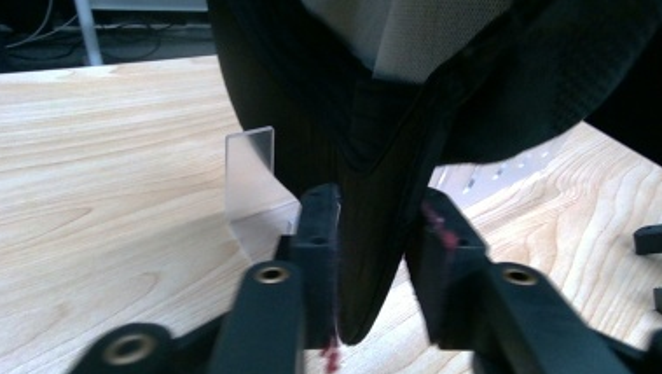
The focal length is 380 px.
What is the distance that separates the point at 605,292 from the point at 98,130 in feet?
1.268

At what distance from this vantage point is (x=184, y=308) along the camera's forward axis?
0.637 feet

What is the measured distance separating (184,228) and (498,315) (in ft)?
0.676

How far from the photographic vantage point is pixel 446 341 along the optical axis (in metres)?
0.079

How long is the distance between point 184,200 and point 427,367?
0.179 meters

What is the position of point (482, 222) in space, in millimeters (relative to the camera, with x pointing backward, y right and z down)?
(-291, 119, 28)

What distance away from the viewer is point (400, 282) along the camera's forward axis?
0.234m

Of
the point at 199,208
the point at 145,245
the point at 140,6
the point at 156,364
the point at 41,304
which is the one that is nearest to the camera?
the point at 156,364

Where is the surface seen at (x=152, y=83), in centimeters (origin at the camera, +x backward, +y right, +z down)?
(-34.0, -15.9, -9.3)

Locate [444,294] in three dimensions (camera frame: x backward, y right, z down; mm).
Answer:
(-76, 23, 22)

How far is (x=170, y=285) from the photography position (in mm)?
202

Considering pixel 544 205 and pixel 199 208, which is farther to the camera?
pixel 544 205

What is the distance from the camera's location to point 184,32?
179.9 centimetres

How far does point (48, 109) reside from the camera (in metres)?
0.286

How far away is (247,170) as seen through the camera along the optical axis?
0.223 m

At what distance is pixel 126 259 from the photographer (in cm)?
20.8

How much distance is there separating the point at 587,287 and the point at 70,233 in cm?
33.8

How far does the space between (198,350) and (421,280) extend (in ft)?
0.164

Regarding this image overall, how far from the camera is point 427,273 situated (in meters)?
0.084

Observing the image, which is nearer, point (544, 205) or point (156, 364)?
point (156, 364)

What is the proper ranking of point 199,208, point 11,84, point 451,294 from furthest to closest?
1. point 11,84
2. point 199,208
3. point 451,294

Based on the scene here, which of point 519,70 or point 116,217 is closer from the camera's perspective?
point 519,70
